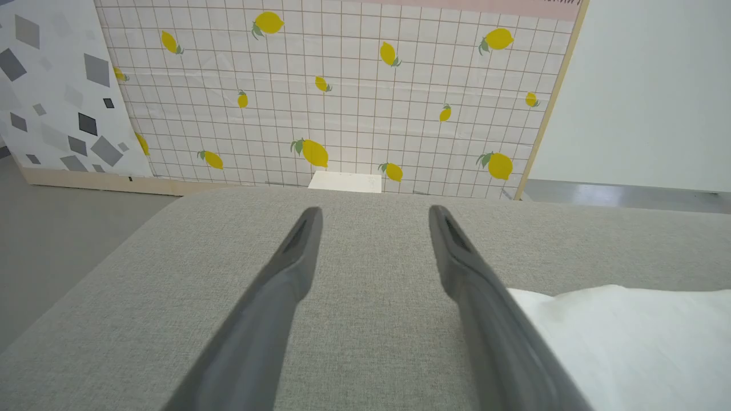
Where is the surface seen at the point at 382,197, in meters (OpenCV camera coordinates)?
(0.026, 0.001, 0.399)

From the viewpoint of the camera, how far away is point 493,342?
6.7cm

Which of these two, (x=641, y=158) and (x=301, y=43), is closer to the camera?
(x=301, y=43)

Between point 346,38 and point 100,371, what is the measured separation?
2.518ft

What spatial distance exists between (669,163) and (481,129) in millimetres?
865

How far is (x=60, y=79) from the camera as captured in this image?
789 mm

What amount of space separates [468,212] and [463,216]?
14mm

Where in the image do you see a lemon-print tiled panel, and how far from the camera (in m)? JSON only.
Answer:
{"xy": [342, 97], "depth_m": 0.797}

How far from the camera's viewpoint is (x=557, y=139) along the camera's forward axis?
1003 millimetres

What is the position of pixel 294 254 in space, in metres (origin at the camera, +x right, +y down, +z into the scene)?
(-0.022, 0.018, 0.087)

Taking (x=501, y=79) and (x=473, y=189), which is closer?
(x=501, y=79)

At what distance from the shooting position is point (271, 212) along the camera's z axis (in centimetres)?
35.4

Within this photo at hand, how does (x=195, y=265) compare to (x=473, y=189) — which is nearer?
(x=195, y=265)

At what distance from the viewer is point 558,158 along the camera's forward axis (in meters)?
1.04

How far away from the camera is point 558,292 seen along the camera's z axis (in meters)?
0.24

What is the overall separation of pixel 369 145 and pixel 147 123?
27.67 inches

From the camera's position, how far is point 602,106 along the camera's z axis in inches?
36.83

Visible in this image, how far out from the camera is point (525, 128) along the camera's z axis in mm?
816
